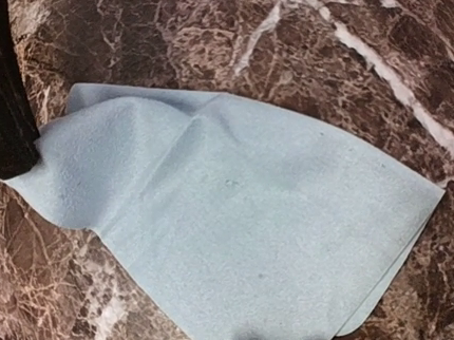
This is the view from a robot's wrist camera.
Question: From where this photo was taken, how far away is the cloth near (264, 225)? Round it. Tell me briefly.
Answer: The cloth near (264, 225) is at a depth of 0.10 m.

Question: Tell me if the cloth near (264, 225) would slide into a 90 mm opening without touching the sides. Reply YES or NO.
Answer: YES.

